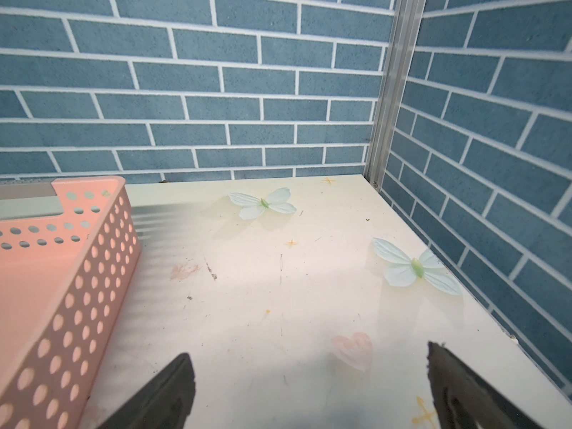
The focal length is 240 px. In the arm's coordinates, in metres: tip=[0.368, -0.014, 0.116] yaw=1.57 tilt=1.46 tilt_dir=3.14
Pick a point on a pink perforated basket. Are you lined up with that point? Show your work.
Pink perforated basket: at (46, 271)
Going straight down, the gripper lands: below the image
Gap right in the image: about -0.272 m
Gap up in the image: about 0.131 m
Image right, in the arm's axes = (cos(yaw), sin(yaw)) = (cos(1.57), sin(1.57)) = (0.001, 1.000)
Image up, in the arm's axes = (-sin(yaw), cos(yaw)) = (-1.000, 0.001)
Move = gap right * image right + gap up * image up = -0.272 * (0.001, 1.000) + 0.131 * (-1.000, 0.001) = (-0.131, -0.272) m
Goal = tip + move = (0.368, -0.014) + (-0.131, -0.272) = (0.237, -0.286) m
Length of the move = sqrt((-0.131)^2 + (-0.272)^2) = 0.302 m
Lined up (within 0.02 m)? 0.302 >= 0.02, so no
